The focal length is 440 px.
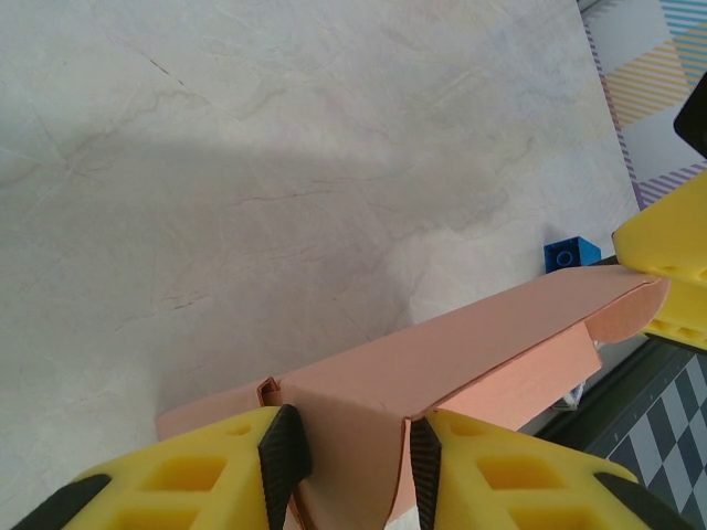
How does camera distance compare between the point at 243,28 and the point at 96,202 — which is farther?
the point at 243,28

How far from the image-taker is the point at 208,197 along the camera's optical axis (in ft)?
0.674

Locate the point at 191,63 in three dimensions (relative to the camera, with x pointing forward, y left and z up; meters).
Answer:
(0.217, 0.078, 0.102)

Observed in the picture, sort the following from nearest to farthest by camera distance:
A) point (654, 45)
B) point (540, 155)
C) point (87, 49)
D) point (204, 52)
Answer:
point (87, 49) → point (204, 52) → point (540, 155) → point (654, 45)

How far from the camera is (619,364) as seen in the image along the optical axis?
1.361 feet

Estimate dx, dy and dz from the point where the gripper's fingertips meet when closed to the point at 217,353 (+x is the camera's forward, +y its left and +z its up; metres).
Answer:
(0.098, 0.058, -0.003)

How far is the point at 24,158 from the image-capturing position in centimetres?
16.4

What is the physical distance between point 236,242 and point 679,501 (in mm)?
394

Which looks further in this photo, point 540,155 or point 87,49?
point 540,155

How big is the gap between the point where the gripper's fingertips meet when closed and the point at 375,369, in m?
0.014

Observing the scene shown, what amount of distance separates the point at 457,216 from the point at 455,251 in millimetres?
29

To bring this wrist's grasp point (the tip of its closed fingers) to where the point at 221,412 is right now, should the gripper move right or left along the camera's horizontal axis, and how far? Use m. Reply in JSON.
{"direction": "left", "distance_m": 0.036}

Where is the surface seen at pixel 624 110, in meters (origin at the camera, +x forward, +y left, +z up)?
(0.635, -0.411, 0.230)

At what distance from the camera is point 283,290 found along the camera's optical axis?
218 mm

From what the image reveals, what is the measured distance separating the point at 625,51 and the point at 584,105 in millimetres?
189

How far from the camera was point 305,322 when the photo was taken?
0.724ft

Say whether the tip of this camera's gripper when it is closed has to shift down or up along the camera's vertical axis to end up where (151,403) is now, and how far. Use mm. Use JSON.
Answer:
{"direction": "down", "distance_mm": 19}

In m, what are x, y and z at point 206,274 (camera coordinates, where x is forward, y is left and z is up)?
(0.196, 0.064, -0.004)

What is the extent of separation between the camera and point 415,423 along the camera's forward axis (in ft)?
0.280

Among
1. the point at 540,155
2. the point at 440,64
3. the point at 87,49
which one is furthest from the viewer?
the point at 540,155

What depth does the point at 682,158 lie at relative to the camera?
1.922 ft

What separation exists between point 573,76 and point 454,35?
0.246 metres

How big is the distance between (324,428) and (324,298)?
14.6cm

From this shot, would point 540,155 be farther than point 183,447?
Yes

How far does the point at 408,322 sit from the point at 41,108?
208mm

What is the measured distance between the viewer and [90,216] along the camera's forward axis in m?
0.173

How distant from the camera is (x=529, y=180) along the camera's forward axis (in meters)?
0.401
